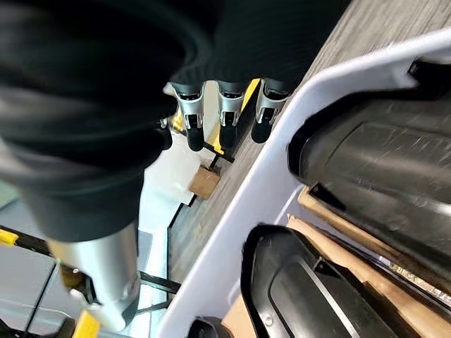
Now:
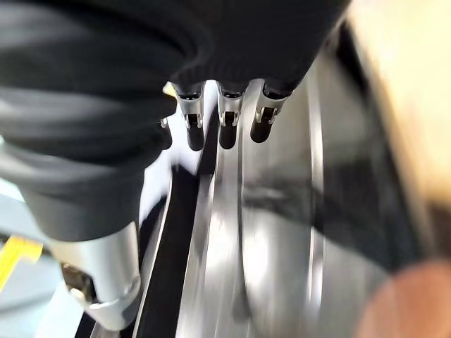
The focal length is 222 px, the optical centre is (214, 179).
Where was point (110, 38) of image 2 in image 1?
on the gripper
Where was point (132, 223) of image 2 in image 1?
on the gripper
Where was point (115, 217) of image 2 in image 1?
on the gripper
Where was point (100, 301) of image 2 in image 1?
on the gripper
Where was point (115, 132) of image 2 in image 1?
on the gripper
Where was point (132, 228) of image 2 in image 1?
on the gripper
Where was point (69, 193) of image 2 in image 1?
on the gripper
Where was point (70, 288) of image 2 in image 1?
on the gripper
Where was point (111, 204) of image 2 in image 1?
on the gripper
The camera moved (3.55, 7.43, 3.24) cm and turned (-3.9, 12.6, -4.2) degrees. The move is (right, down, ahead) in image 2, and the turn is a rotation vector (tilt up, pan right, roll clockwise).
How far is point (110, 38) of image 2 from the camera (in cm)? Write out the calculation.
Same point in image 1: it moves with the camera, so can't triangulate
Depth by eye ≈ 4.2 cm
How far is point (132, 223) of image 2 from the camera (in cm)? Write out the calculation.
Same point in image 1: it moves with the camera, so can't triangulate
Depth by eye ≈ 7.1 cm
